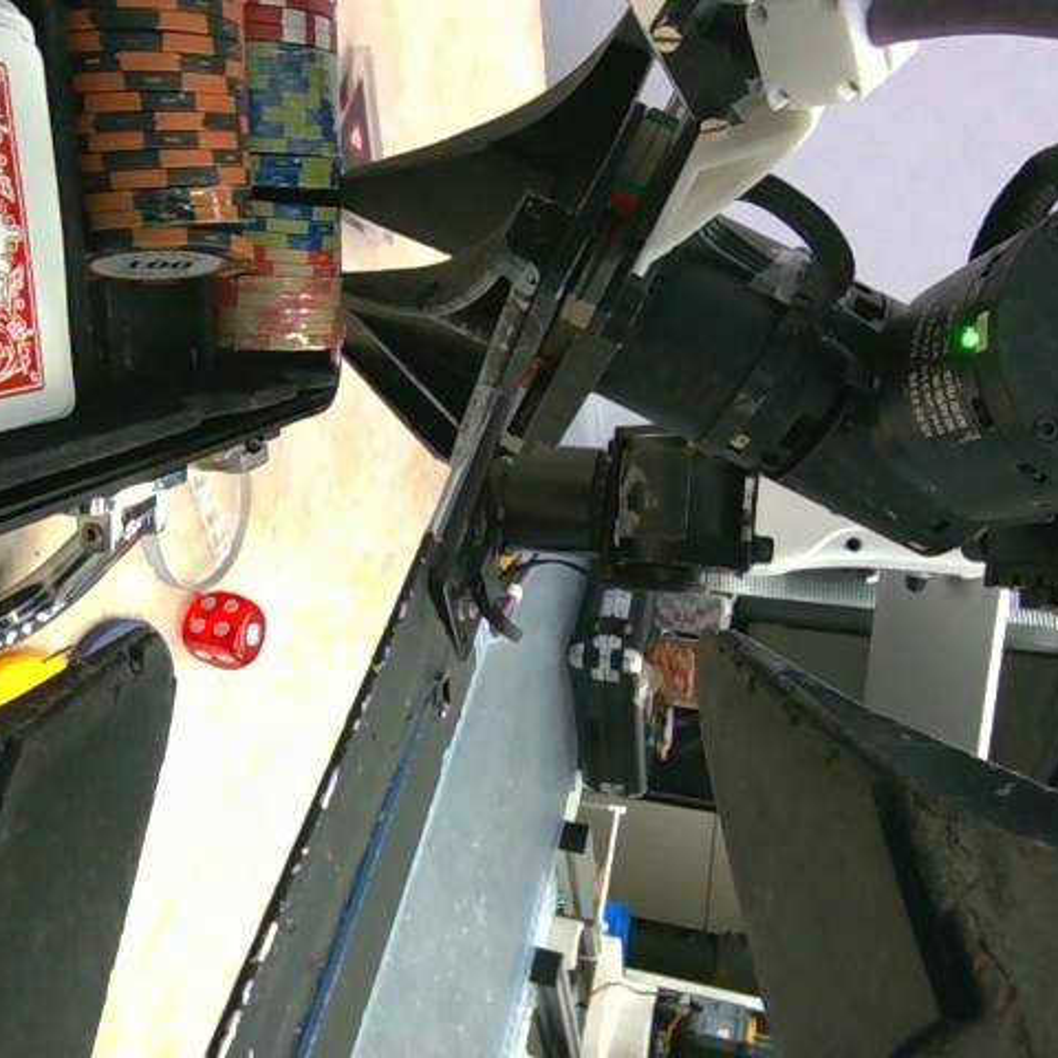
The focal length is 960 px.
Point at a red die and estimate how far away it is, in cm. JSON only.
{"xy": [225, 627], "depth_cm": 27.2}
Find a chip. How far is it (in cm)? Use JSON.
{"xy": [122, 42], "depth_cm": 17.0}
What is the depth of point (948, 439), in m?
0.201
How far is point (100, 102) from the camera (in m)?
0.172
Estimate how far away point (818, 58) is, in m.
0.176
